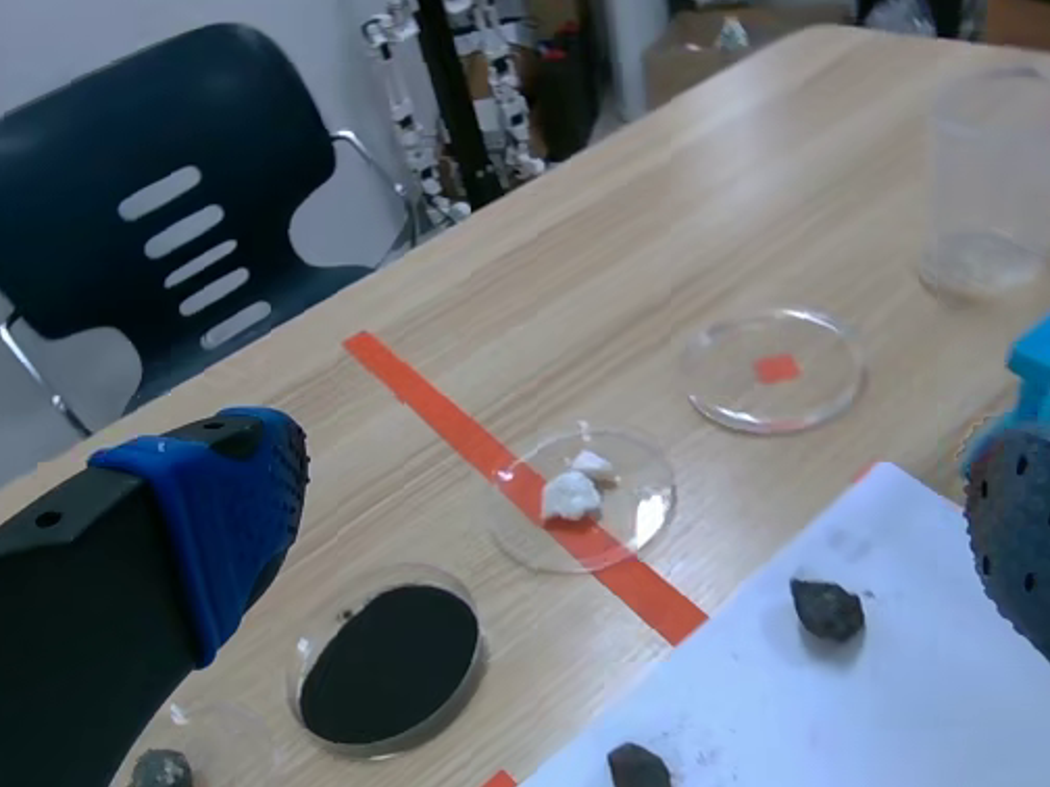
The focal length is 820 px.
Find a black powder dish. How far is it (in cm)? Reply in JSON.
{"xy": [396, 669], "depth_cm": 34.7}
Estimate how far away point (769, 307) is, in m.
0.467
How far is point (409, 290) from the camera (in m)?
0.570
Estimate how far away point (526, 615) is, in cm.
35.5
